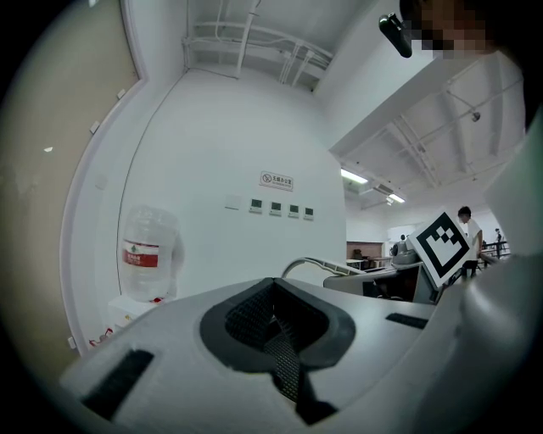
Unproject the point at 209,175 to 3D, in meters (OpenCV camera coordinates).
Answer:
(-0.412, -0.280, 0.800)

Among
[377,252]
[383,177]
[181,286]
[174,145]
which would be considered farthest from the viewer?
[377,252]

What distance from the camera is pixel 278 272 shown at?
2.658 ft

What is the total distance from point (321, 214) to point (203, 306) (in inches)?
41.14

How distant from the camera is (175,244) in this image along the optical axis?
66.2 centimetres

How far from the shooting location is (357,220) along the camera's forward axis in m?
4.275

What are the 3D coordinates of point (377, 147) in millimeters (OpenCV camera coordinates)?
(2665, -1742, 2441)

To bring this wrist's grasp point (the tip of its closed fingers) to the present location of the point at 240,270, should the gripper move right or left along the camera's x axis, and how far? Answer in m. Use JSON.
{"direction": "left", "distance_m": 0.195}

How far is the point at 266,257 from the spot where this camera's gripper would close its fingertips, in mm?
730

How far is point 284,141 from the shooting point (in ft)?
3.418

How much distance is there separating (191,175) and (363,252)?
5792 millimetres

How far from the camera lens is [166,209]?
679 mm

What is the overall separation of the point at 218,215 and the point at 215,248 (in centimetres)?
20.5

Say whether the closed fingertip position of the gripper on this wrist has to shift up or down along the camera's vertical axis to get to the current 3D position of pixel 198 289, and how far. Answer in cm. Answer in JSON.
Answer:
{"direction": "down", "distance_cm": 38.2}

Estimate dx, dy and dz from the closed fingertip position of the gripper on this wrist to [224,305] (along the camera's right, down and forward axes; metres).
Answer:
(-0.035, -0.002, -0.046)

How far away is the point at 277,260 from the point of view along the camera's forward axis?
82.3 cm

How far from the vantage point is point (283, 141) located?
104.0 cm

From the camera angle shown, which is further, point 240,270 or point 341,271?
point 240,270

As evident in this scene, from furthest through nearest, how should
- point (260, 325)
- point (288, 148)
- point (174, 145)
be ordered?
1. point (288, 148)
2. point (174, 145)
3. point (260, 325)

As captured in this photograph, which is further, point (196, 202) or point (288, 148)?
point (288, 148)

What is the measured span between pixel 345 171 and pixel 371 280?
3.803 metres

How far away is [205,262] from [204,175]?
0.562 m

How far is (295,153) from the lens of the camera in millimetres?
1049

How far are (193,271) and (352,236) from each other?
4797 millimetres

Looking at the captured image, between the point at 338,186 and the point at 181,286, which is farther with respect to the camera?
the point at 338,186

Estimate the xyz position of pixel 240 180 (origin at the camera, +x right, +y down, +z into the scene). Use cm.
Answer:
(-21.0, -25.0, 85.6)

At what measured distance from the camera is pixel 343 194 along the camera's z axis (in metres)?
1.124
